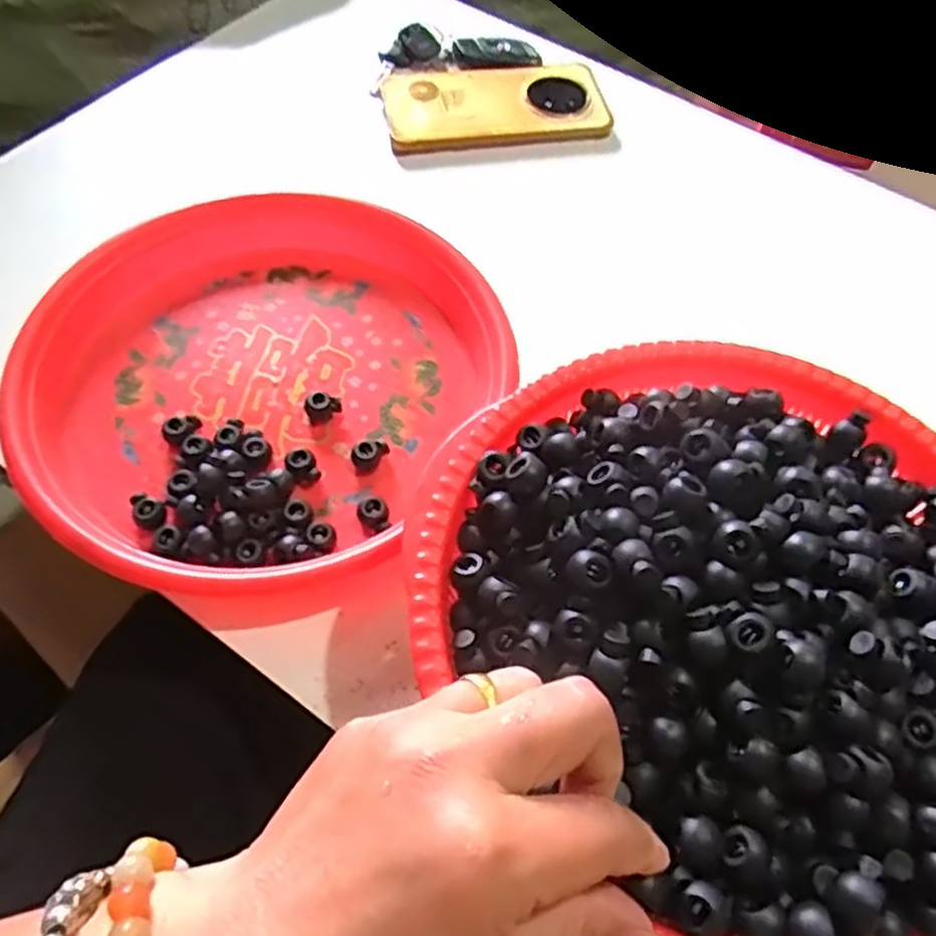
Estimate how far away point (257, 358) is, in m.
0.382
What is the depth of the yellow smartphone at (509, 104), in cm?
53.9
